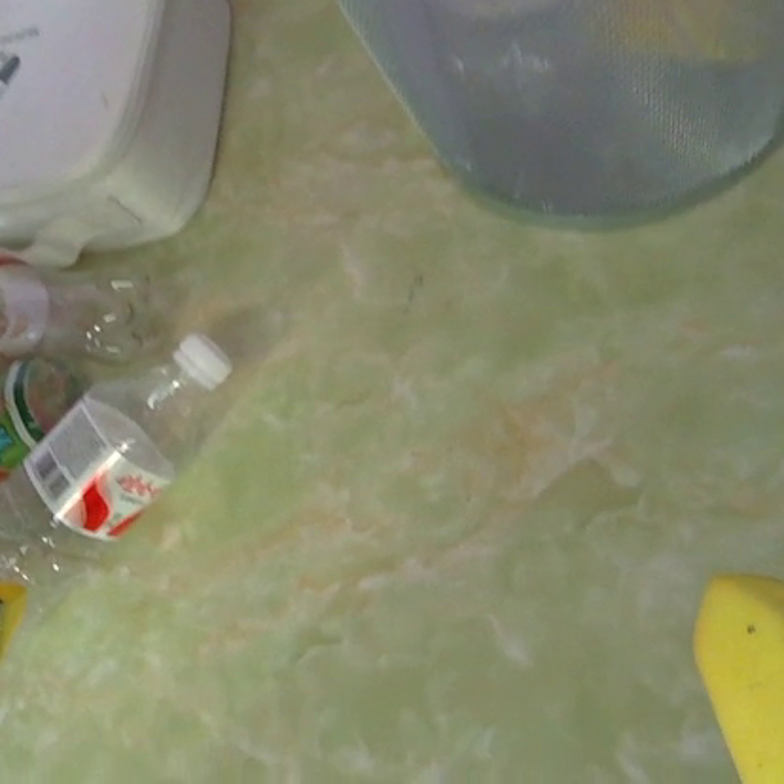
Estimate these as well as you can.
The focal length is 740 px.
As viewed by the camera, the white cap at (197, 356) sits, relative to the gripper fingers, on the left.
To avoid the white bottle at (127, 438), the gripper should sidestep right.
